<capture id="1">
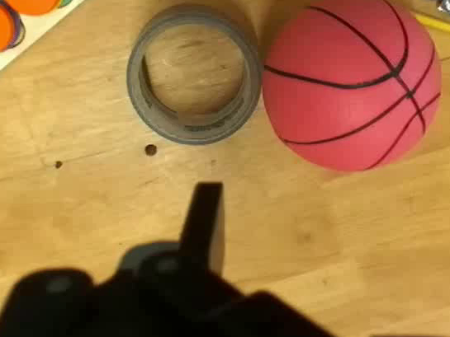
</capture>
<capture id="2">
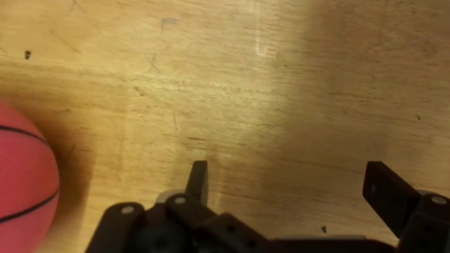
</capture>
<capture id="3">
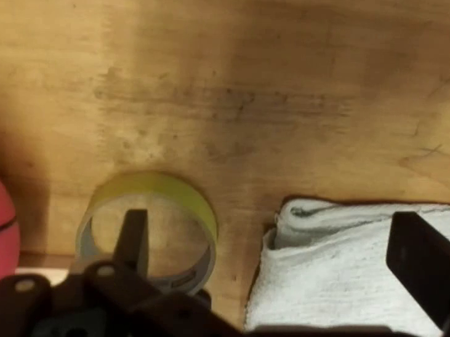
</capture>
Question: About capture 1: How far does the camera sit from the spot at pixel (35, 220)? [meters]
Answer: About 0.488 m.

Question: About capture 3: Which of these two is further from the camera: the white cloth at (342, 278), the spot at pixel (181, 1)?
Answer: The white cloth at (342, 278).

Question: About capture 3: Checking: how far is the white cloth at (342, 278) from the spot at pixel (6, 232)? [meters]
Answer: About 0.194 m.

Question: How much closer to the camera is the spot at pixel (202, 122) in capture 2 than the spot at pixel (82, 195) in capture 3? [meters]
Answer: 0.066 m.

